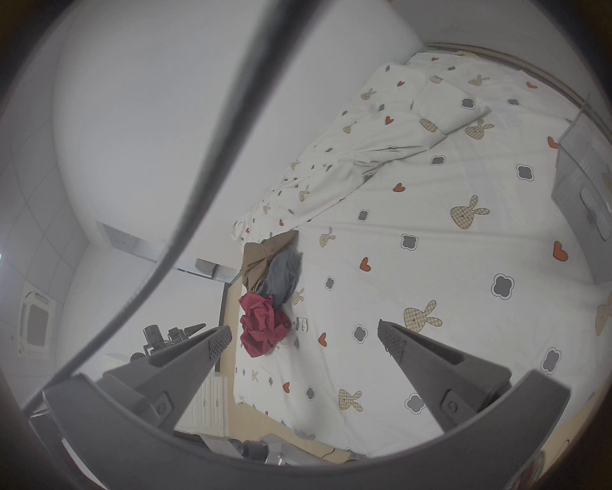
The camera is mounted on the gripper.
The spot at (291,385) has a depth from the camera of 50.2 centimeters.
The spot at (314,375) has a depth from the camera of 44.9 centimeters.
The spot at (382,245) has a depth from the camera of 43.4 centimeters.
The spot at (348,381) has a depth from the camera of 35.9 centimeters.
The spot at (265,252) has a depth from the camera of 74.4 centimeters.
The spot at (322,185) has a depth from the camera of 66.4 centimeters.
